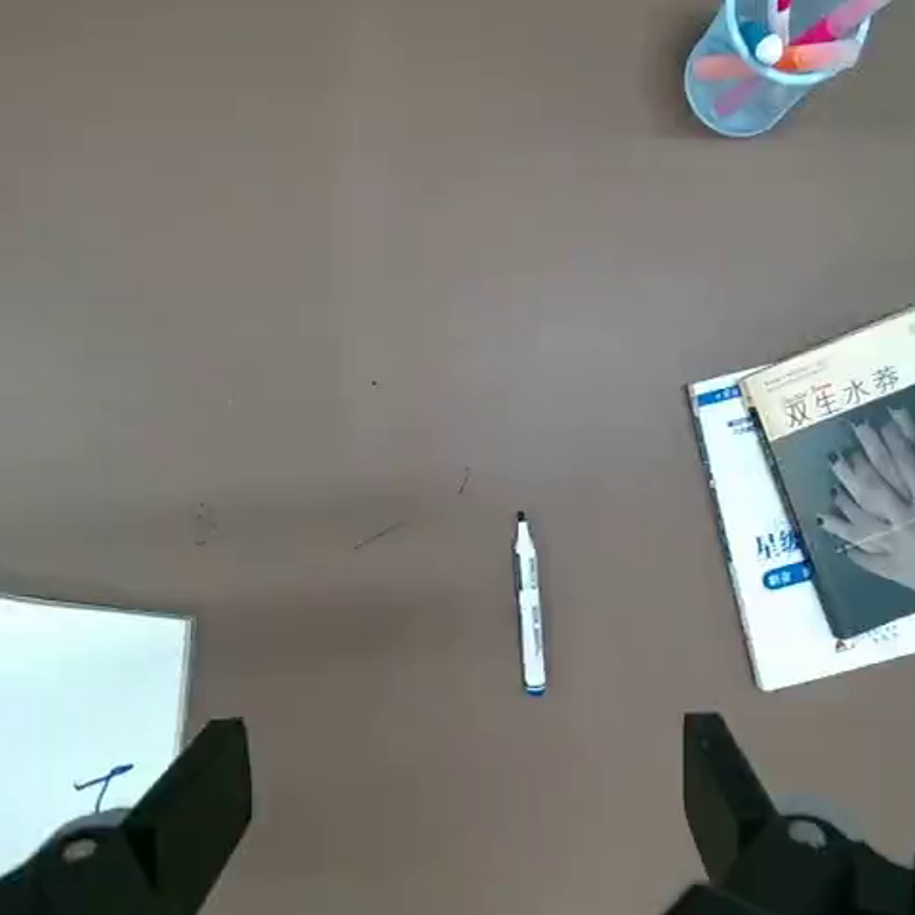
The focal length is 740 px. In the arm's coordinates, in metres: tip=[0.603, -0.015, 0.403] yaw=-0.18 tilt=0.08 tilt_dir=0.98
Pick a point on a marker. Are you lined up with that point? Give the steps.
Marker: at (525, 551)
Spot straight below the gripper: (486, 513)
Error right in the image ~ 0.029 m
Error up in the image ~ -0.028 m
Image right, in the arm's axes = (cos(yaw), sin(yaw)) = (cos(-0.18), sin(-0.18)) = (0.984, -0.179)
Image up, in the arm's axes = (-sin(yaw), cos(yaw)) = (0.179, 0.984)
Move = error right * image right + error up * image up = 0.029 * (0.984, -0.179) + (-0.028) * (0.179, 0.984) = (0.024, -0.033) m
Goal = tip + move = (0.603, -0.015) + (0.024, -0.033) = (0.627, -0.048) m
Length of the move = sqrt(0.024**2 + (-0.033)**2) = 0.041 m
Lined up (within 0.02 m)? 0.041 >= 0.02, so no
